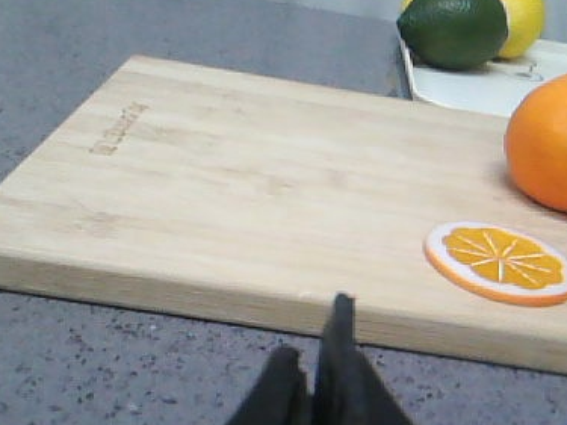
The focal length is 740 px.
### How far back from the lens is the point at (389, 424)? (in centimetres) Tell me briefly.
The point at (389, 424) is at a depth of 9.3 centimetres.

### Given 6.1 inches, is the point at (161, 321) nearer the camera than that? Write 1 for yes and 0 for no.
0

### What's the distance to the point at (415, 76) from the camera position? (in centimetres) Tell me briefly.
In camera coordinates, the point at (415, 76) has a depth of 57.1 centimetres.

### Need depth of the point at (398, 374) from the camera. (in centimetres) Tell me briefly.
The point at (398, 374) lies at roughly 24.3 centimetres from the camera.

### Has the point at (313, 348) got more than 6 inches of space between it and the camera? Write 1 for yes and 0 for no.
1

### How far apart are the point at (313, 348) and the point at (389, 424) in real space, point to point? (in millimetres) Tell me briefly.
Taking depth into account, the point at (313, 348) and the point at (389, 424) are 156 millimetres apart.

